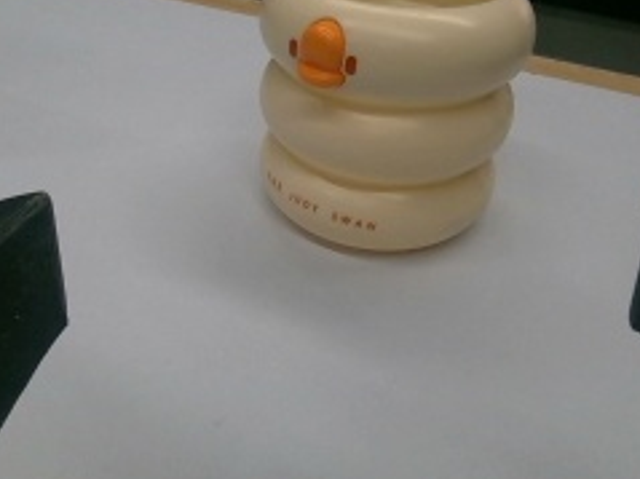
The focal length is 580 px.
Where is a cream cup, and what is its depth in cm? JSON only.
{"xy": [400, 28], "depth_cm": 18.5}
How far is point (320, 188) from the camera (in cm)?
22.2
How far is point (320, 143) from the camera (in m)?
0.210
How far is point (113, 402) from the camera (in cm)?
17.8
